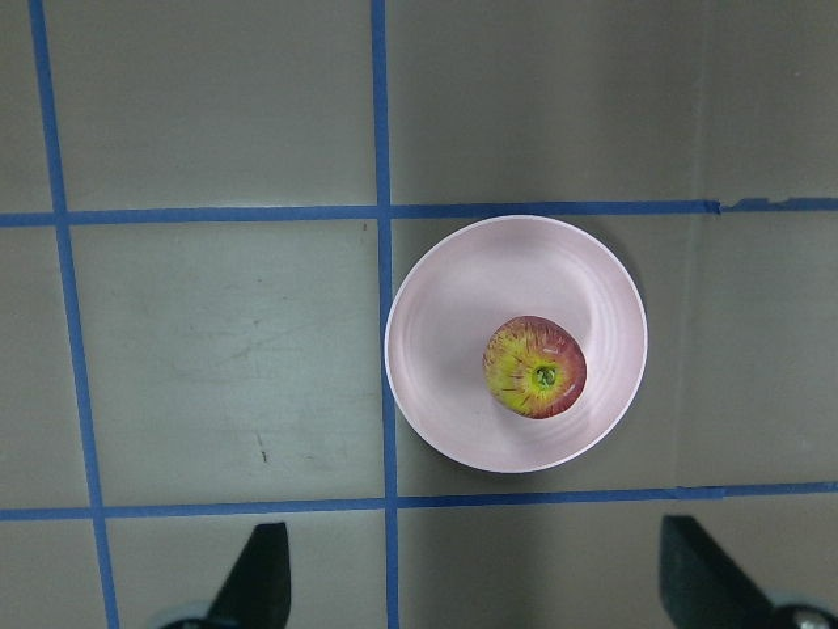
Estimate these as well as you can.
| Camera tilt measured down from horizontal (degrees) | 79 |
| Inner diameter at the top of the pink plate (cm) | 19.2 |
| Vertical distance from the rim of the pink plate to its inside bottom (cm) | 1.8 |
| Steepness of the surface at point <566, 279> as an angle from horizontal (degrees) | 7 |
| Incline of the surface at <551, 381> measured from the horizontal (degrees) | 7 |
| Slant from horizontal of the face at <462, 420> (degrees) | 17 |
